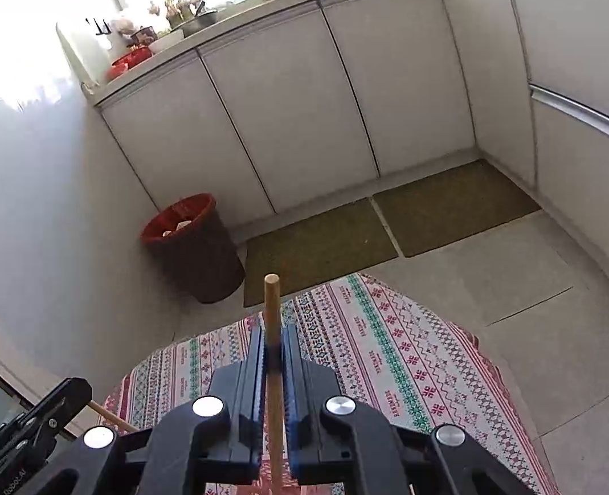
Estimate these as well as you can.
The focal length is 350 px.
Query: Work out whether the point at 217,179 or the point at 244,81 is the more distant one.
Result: the point at 217,179
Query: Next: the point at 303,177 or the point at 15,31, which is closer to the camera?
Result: the point at 15,31
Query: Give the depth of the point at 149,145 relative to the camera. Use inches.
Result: 43.0 inches
